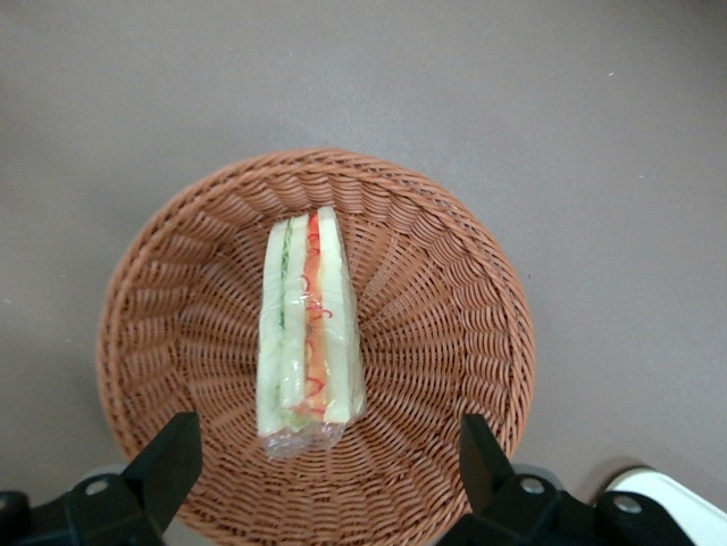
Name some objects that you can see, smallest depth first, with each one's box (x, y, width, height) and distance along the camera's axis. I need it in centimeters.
wrapped sandwich: [257, 207, 109, 250], 23.2 cm
brown wicker basket: [97, 149, 438, 396], 33.4 cm
white plastic object: [607, 469, 120, 77], 37.9 cm

